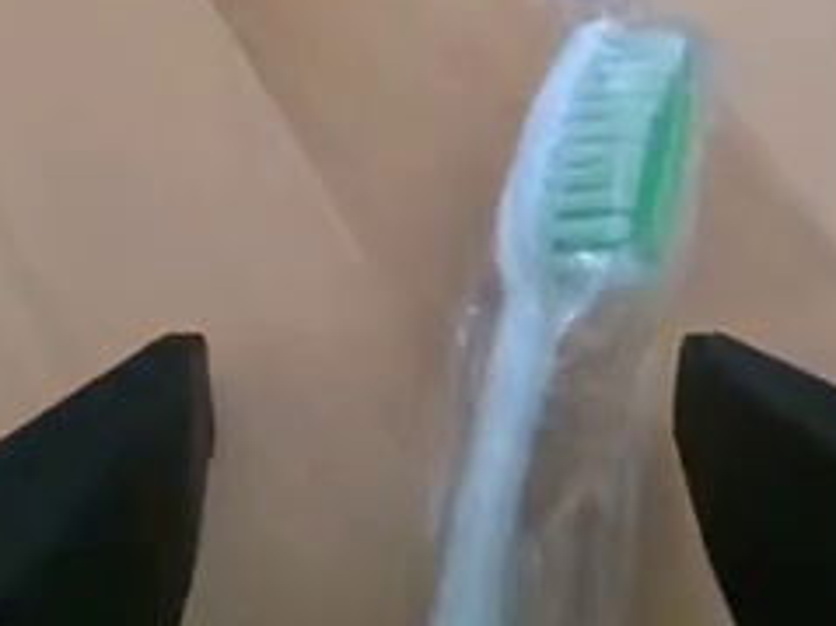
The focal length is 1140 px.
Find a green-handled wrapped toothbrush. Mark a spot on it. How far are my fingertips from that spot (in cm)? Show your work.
Where the fingertips would meet: at (436, 374), depth ≈ 11.0 cm
Green-handled wrapped toothbrush: at (550, 358), depth ≈ 10.6 cm
Forward = object depth - fingertip depth = 10.6 - 11.0 = -0.4 cm
Right of the fingertips ≈ 1.0 cm
Down from the fingertips ≈ -0.2 cm
Total distance = sqrt(forward^2 + right^2 + down^2) = sqrt((-0.4)^2 + 1.0^2 + (-0.2)^2) = 1.1 cm
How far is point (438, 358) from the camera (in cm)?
10.8
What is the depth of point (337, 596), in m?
0.10
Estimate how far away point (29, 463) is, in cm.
7.7
